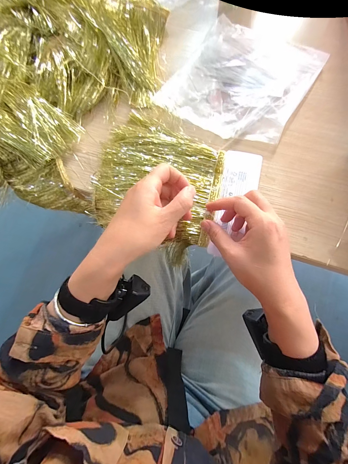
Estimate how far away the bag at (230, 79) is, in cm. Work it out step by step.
Edges: (283, 40), (222, 138)
Actual size ≈ 19.4 cm
Size in pixels = √((283 - 222)² + (138 - 40)²) = 115 px
Focal length ≈ 230 px
Depth = focal length · actual size / size in pixels = 230 · 19.4 / 115 = 38.8 cm
